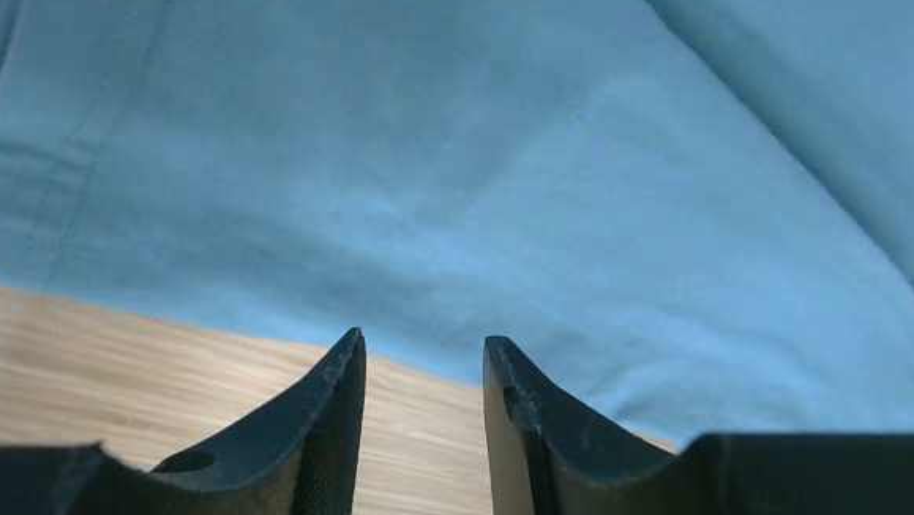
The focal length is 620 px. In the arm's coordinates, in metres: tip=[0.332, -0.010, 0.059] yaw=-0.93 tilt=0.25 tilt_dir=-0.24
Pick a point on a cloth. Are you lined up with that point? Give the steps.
Cloth: pixel (302, 112)
Where the gripper would land: (398, 225)
Gap right in the picture: about -0.023 m
Gap up in the picture: about 0.040 m
Picture right, in the arm's axes = (cos(yaw), sin(yaw)) = (cos(-0.93), sin(-0.93)) = (0.598, -0.802)
Picture up, in the arm's axes = (-sin(yaw), cos(yaw)) = (0.802, 0.598)
Move = gap right * picture right + gap up * picture up = -0.023 * (0.598, -0.802) + 0.040 * (0.802, 0.598) = (0.018, 0.042) m
Target = tip + move = (0.332, -0.010) + (0.018, 0.042) = (0.350, 0.032) m
Length of the move = sqrt(0.018^2 + 0.042^2) = 0.046 m
Lined up (within 0.02 m)? 0.046 >= 0.02, so no
